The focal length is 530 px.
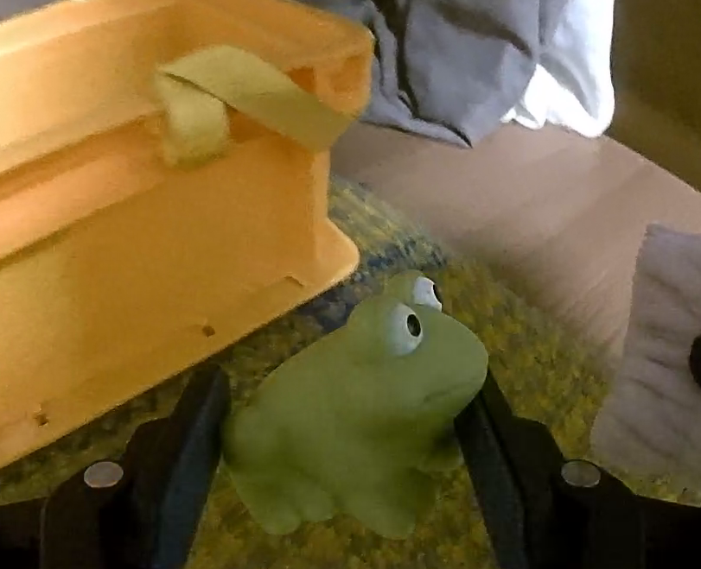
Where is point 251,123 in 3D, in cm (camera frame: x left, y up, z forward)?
(3.7, 5.9, 18.8)

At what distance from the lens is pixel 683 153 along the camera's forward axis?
1.318ft

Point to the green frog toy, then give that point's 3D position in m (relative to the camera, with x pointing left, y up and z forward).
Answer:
(360,412), at (-0.002, -0.023, 0.094)

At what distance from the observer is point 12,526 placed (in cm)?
6.7

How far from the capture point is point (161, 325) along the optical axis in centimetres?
24.0

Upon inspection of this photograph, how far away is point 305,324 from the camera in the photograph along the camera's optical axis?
279 millimetres

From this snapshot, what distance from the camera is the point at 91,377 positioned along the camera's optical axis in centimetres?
22.7

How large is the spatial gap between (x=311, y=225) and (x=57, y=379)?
14.3 centimetres

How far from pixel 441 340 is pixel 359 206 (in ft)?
0.839

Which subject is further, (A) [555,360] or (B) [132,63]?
(B) [132,63]

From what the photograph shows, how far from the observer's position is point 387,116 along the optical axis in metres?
0.436

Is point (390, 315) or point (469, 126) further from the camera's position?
point (469, 126)

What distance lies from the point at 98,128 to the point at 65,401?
5.40 inches

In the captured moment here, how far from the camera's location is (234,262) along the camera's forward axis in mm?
247

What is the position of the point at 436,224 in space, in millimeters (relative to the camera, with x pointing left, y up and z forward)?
(-57, 40, 352)

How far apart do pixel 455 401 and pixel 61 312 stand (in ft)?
0.542

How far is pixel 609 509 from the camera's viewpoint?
7.0cm

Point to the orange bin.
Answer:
[45,274]

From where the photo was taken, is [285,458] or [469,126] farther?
[469,126]
